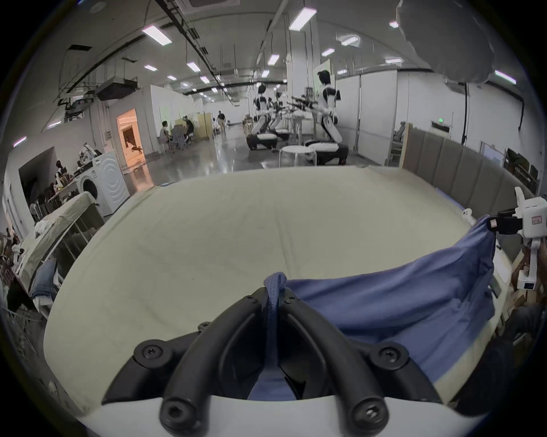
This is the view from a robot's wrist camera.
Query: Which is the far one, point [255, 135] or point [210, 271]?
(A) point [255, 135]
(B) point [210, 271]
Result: A
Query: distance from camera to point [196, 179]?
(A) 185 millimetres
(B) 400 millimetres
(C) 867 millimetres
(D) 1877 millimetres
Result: C
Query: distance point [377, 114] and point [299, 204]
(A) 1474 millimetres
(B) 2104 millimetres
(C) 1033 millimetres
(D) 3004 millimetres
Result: D
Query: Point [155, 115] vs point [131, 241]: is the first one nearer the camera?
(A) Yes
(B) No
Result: B
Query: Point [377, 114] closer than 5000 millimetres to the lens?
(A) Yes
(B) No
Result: A
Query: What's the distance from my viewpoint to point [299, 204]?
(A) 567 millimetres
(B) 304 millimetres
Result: A
